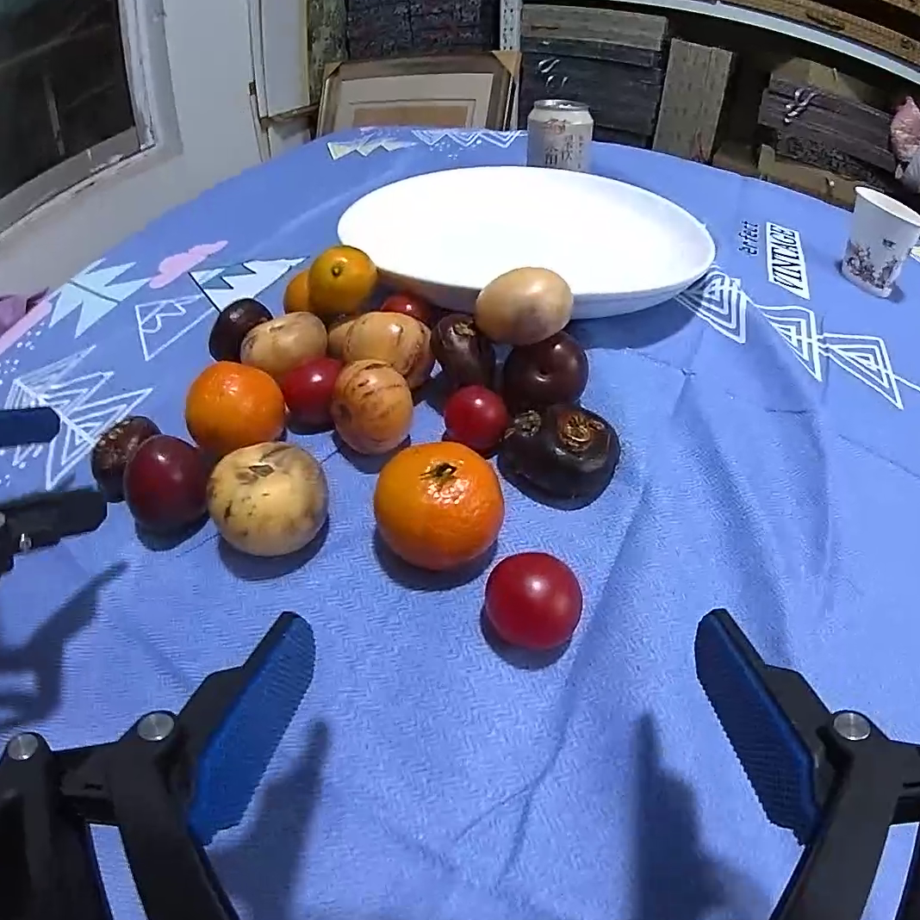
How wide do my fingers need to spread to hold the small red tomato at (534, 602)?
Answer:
1.2 inches
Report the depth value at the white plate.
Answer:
14.8 inches
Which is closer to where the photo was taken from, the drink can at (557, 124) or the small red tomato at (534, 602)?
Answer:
the small red tomato
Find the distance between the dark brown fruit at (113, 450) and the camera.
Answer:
7.8 inches
